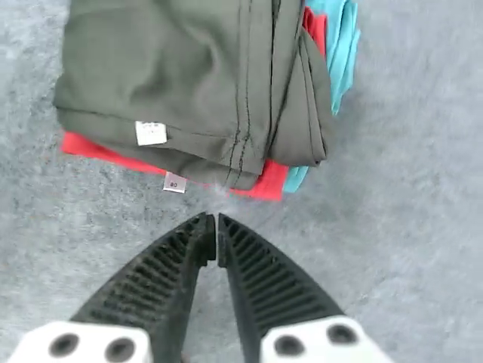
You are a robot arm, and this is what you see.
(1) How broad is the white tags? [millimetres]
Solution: 16 millimetres.
